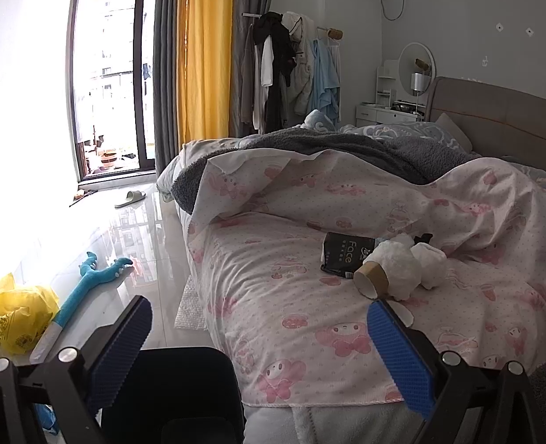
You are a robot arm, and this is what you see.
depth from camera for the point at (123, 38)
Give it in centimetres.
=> 172.9 cm
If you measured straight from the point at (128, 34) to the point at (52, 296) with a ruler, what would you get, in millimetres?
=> 2252 mm
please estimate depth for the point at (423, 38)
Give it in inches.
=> 72.5 in
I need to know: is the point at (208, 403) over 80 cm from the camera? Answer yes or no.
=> no
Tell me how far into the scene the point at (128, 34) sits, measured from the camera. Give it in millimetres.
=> 1722 mm
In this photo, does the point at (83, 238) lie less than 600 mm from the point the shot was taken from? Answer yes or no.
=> no
